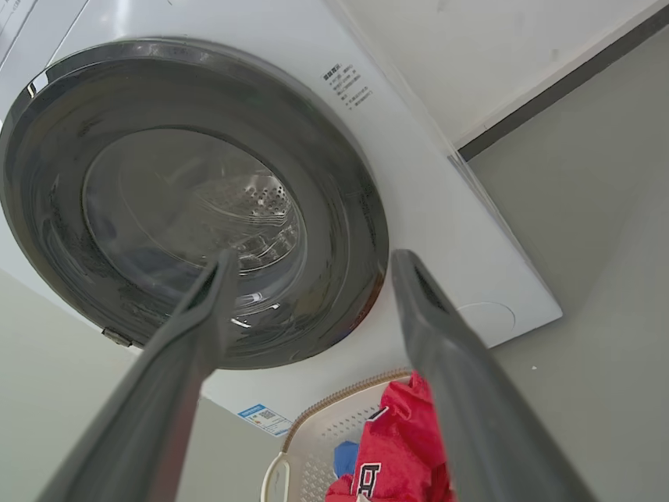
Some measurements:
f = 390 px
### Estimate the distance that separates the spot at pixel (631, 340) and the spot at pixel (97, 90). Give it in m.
0.715 m

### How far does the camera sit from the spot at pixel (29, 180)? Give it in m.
0.432 m

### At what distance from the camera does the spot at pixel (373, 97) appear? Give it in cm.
39.6 cm

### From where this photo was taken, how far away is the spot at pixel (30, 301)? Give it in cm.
121.4 cm

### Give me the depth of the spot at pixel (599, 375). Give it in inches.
21.4 in

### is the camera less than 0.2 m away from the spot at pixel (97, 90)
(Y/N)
N

